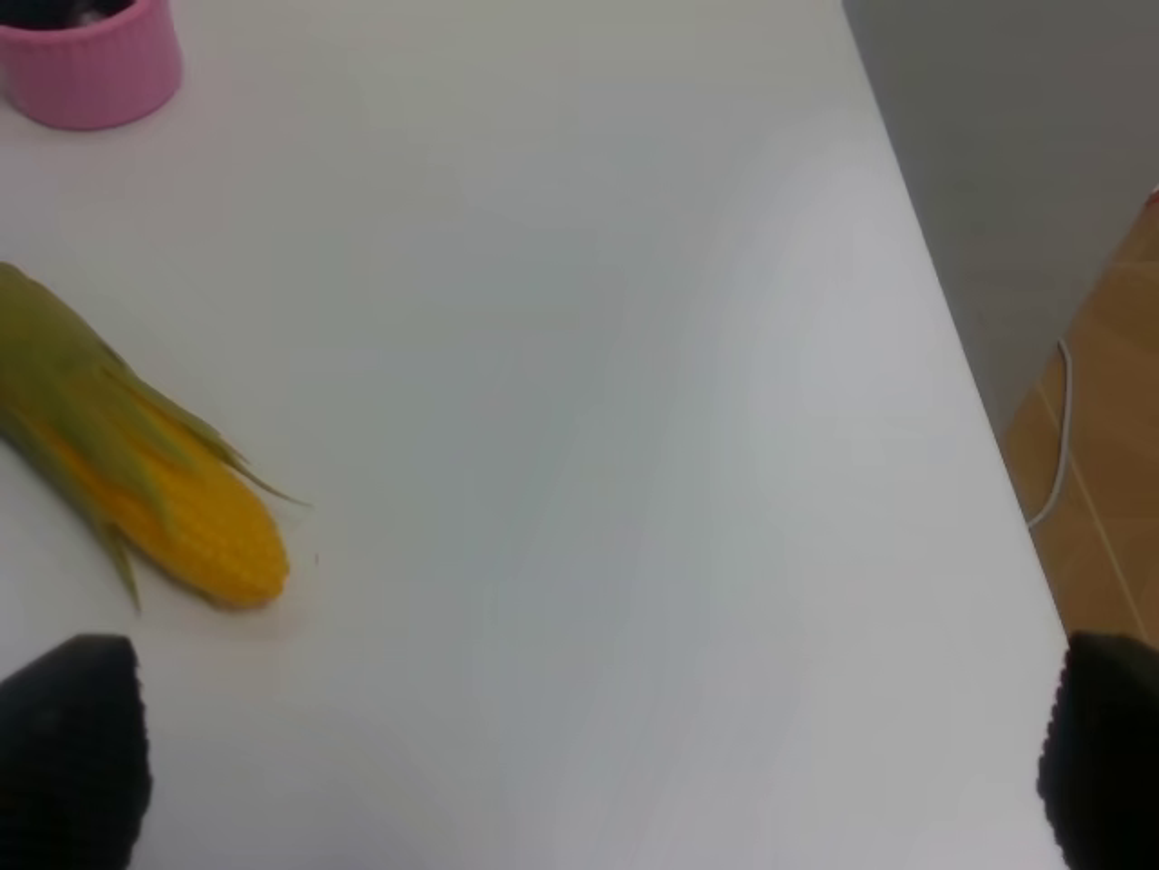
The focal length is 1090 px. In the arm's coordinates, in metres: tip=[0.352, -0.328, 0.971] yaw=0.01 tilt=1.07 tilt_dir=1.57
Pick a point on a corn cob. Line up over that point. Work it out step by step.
Corn cob: at (142, 470)
Going straight down, the gripper lands: below the image
Offset right in the image ≈ -0.154 m
Offset up in the image ≈ 0.188 m
Image right, in the arm's axes = (cos(yaw), sin(yaw)) = (cos(0.01), sin(0.01)) = (1.000, 0.010)
Image up, in the arm's axes = (-sin(yaw), cos(yaw)) = (-0.010, 1.000)
Move = offset right · image right + offset up · image up = -0.154 · (1.000, 0.010) + 0.188 · (-0.010, 1.000) = (-0.156, 0.186) m
Goal = tip + move = (0.352, -0.328) + (-0.156, 0.186) = (0.196, -0.142) m
Distance to move = √((-0.156)² + 0.186²) = 0.243 m
Already lined up (within 0.02 m)? 0.243 ≥ 0.02, so no
